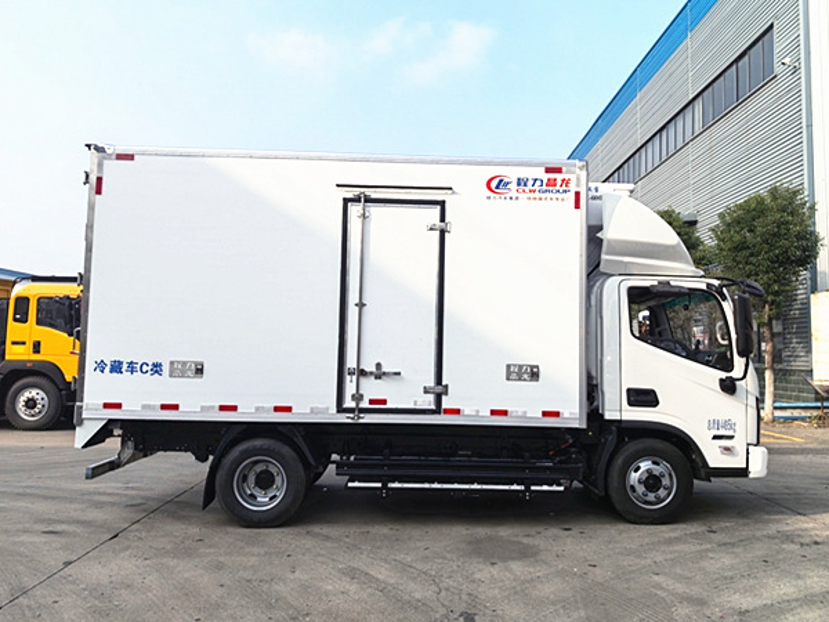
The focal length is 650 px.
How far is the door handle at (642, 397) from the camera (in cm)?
563.6
